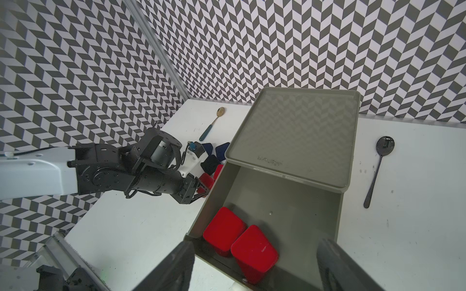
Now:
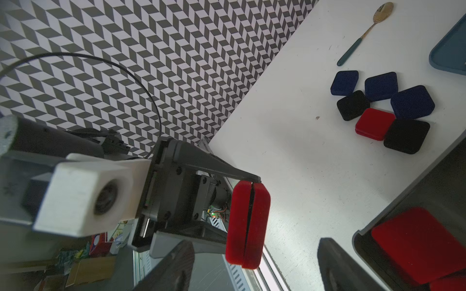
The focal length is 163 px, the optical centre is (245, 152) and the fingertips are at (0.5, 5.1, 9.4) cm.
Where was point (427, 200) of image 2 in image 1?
[228, 202]
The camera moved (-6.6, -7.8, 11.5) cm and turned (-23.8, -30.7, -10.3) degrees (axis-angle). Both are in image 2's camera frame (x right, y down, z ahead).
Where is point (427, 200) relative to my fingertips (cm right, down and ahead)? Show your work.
In image 1: (228, 202)
Lens distortion: small
Without the rotation = (228, 202) rotated by (23.8, 30.7, 10.3) degrees = (317, 137)
Shift in x = 317 - 427 = -110 px
Pixels from centre = 317 - 245 = 72 px
Depth = (focal length × move right - pixels from centre × move ahead) / shift = (163 × (-6.6) - 72 × 11.5) / (-110) = (-1075.8 - 828) / (-110) = -1903.8 / (-110) = 17.3 cm
Right of the camera ≈ 19.5 cm
Down from the camera ≈ 4.8 cm
From the fingertips = (right, down, depth) - fingertips = (19.5, 4.8, 17.3) - (0.5, 5.1, 9.4) = (19.0, -0.3, 7.9) cm
Between the fingers? no
